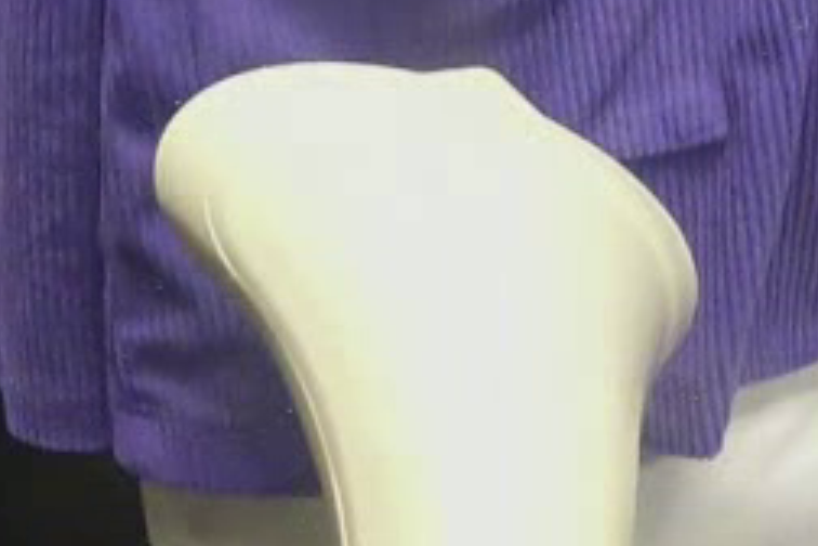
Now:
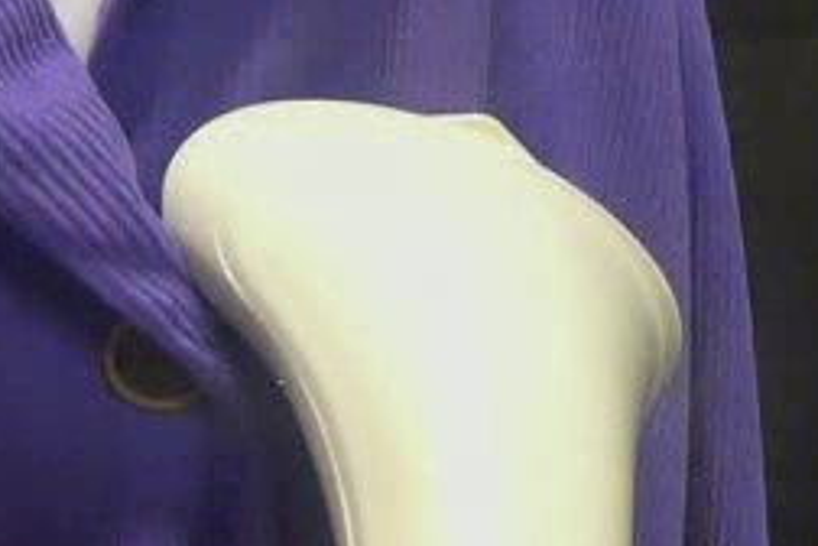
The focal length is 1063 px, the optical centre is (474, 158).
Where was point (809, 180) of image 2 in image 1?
out of view
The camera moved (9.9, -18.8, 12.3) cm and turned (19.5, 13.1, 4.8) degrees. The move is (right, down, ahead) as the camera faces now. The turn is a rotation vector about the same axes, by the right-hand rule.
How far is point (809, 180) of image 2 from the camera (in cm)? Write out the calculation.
Match in image 1: out of view, so can't triangulate
Depth: about 71.1 cm
